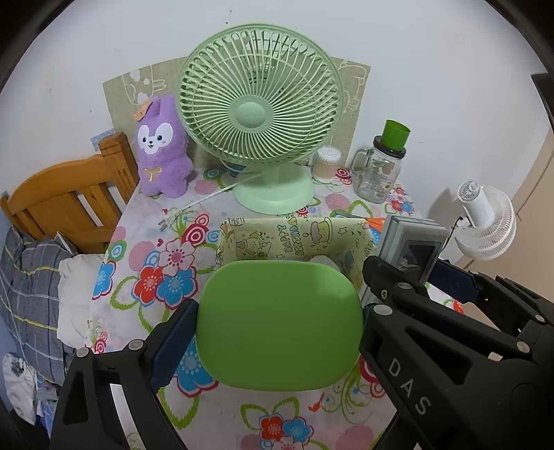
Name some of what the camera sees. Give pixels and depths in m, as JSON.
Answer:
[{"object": "purple plush", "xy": [161, 149], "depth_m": 0.347}, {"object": "cotton-swab jar", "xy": [325, 162], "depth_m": 0.436}, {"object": "yellow cartoon-print fabric basket", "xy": [294, 237], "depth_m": 0.293}, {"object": "flat green case", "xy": [280, 324], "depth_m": 0.104}, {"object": "green desk fan", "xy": [260, 117], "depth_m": 0.216}]

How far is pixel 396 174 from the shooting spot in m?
0.382

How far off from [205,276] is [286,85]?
0.958 feet

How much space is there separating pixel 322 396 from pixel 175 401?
20.1 cm

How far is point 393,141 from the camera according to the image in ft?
1.092

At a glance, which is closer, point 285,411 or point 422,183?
point 285,411

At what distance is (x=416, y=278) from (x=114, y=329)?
0.402 meters

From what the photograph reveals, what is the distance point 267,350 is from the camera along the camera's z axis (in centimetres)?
9.8

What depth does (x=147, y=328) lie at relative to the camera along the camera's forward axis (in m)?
0.261

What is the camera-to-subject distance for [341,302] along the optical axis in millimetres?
109

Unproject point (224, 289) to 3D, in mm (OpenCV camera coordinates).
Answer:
(-30, 26, 112)

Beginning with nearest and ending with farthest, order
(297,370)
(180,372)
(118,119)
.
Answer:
(297,370) < (180,372) < (118,119)

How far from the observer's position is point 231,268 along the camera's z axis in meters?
0.118

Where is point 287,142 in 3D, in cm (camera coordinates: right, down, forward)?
(1.0, -12.8, 25.3)

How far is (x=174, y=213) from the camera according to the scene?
1.280 ft

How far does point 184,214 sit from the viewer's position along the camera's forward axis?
1.307 feet

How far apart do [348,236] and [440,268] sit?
18.8 centimetres

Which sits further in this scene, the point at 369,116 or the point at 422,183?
the point at 422,183
